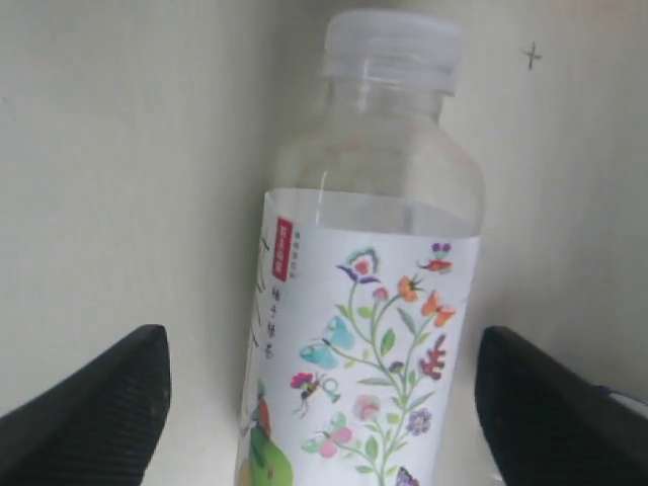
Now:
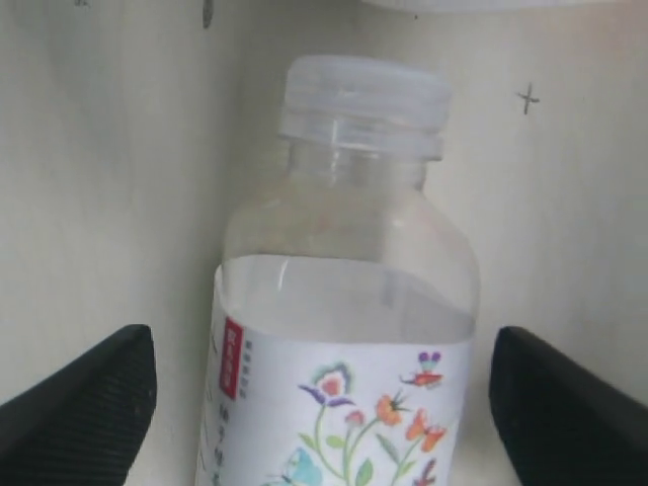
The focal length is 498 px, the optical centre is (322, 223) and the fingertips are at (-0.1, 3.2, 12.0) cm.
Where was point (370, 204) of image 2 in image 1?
[393, 129]
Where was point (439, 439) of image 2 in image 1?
[449, 318]
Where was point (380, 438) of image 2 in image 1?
[400, 312]
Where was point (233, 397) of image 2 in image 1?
[284, 279]
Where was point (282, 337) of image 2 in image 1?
[324, 226]
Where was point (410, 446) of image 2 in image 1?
[425, 320]
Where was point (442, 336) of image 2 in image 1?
[452, 233]
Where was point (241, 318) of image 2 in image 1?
[291, 216]
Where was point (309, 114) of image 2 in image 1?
[345, 57]
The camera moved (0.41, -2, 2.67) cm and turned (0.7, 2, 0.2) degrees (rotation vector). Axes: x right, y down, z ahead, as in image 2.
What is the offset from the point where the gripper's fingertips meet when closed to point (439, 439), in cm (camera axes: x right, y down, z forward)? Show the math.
Match in image 1: (449, 318)
Lens distortion: small
Without the rotation = (449, 318) rotated by (-0.7, -2, -0.2) degrees = (431, 323)
Shift in y = 323 - 439 = -116 px
Pixels from centre = 323 - 223 = 100 px
Depth = (focal length · move down - pixels from centre · move ahead) / shift = (498 · (-2) - 100 · 2.67) / (-116) = (-996 - 267) / (-116) = -1263 / (-116) = 10.9 cm
Right of the camera = (x - centre x) · depth / focal length = (439 - 322) · 10.9 / 498 = 2.6 cm
Down from the camera = (y - centre y) · depth / focal length = (439 - 223) · 10.9 / 498 = 4.7 cm
From the fingertips = (right, down, depth) - fingertips = (2.6, 4.7, 10.9) - (-0.1, 3.2, 12.0) = (2.7, 1.5, -1.1) cm
Would closing now pinch that exact spot? maybe
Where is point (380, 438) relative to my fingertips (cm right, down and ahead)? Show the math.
Match in image 1: (400, 312)
Lens distortion: small
Without the rotation = (400, 312) rotated by (-0.7, -2, -0.2) degrees = (383, 318)
Shift in y = 318 - 438 = -120 px
Pixels from centre = 318 - 223 = 95 px
Depth = (focal length · move down - pixels from centre · move ahead) / shift = (498 · (-2) - 95 · 2.67) / (-120) = (-996 - 253.65) / (-120) = -1249.65 / (-120) = 10.4 cm
Right of the camera = (x - centre x) · depth / focal length = (380 - 322) · 10.4 / 498 = 1.2 cm
Down from the camera = (y - centre y) · depth / focal length = (438 - 223) · 10.4 / 498 = 4.5 cm
From the fingertips = (right, down, depth) - fingertips = (1.2, 4.5, 10.4) - (-0.1, 3.2, 12.0) = (1.3, 1.3, -1.6) cm
Would closing now pinch that exact spot? yes
